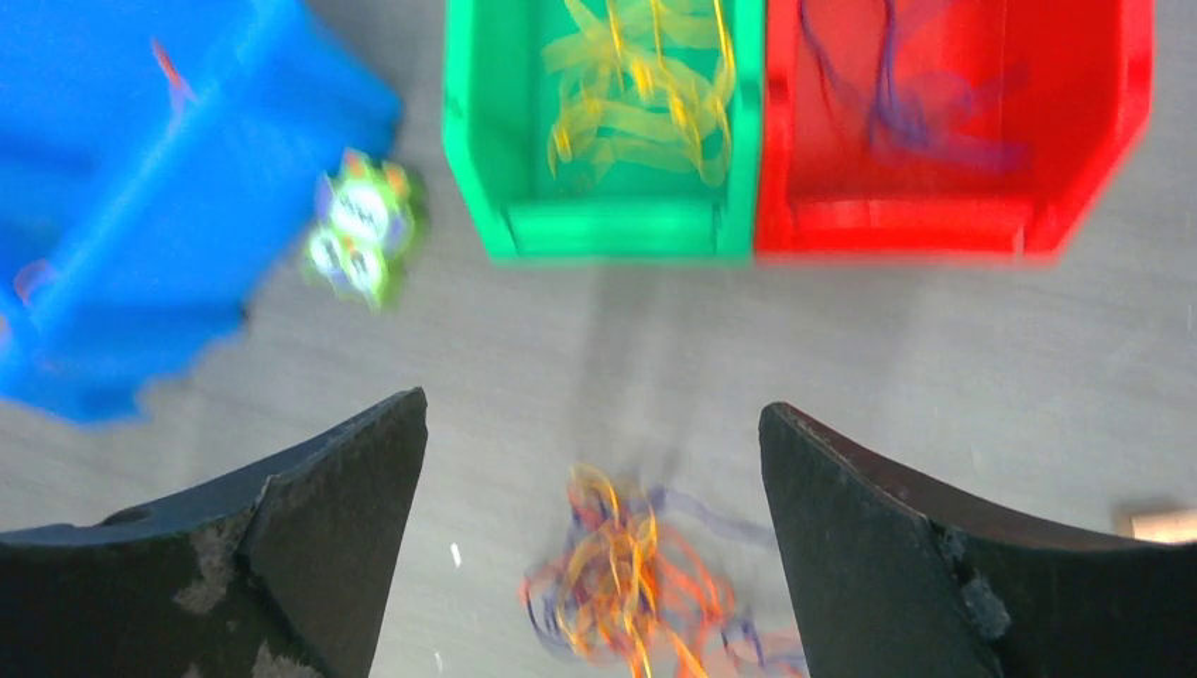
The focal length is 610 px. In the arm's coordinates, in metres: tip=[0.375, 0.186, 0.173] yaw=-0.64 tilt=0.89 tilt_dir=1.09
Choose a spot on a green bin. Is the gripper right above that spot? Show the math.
Green bin: pixel (650, 218)
Where the gripper would land: (656, 373)
Error right in the image: about 0.001 m
Error up in the image: about 0.068 m
Image right, in the arm's axes = (cos(yaw), sin(yaw)) = (cos(-0.64), sin(-0.64)) = (0.802, -0.597)
Image up, in the arm's axes = (-sin(yaw), cos(yaw)) = (0.597, 0.802)
Move = error right * image right + error up * image up = 0.001 * (0.802, -0.597) + 0.068 * (0.597, 0.802) = (0.041, 0.054) m
Target = tip + move = (0.375, 0.186) + (0.041, 0.054) = (0.416, 0.240) m
Length of the move = sqrt(0.041^2 + 0.054^2) = 0.068 m
Lined up (within 0.02 m)? 0.068 >= 0.02, so no
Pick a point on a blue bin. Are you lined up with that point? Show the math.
Blue bin: pixel (155, 198)
Where the gripper would land: (656, 373)
Error right in the image: about -0.186 m
Error up in the image: about 0.071 m
Image right, in the arm's axes = (cos(yaw), sin(yaw)) = (cos(-0.64), sin(-0.64)) = (0.802, -0.597)
Image up, in the arm's axes = (-sin(yaw), cos(yaw)) = (0.597, 0.802)
Move = error right * image right + error up * image up = -0.186 * (0.802, -0.597) + 0.071 * (0.597, 0.802) = (-0.107, 0.168) m
Target = tip + move = (0.375, 0.186) + (-0.107, 0.168) = (0.268, 0.354) m
Length of the move = sqrt((-0.107)^2 + 0.168^2) = 0.199 m
Lined up (within 0.02 m)? 0.199 >= 0.02, so no
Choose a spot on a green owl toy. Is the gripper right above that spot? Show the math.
Green owl toy: pixel (363, 236)
Where the gripper would land: (656, 373)
Error right in the image: about -0.148 m
Error up in the image: about 0.068 m
Image right, in the arm's axes = (cos(yaw), sin(yaw)) = (cos(-0.64), sin(-0.64)) = (0.802, -0.597)
Image up, in the arm's axes = (-sin(yaw), cos(yaw)) = (0.597, 0.802)
Move = error right * image right + error up * image up = -0.148 * (0.802, -0.597) + 0.068 * (0.597, 0.802) = (-0.078, 0.143) m
Target = tip + move = (0.375, 0.186) + (-0.078, 0.143) = (0.297, 0.329) m
Length of the move = sqrt((-0.078)^2 + 0.143^2) = 0.163 m
Lined up (within 0.02 m)? 0.163 >= 0.02, so no
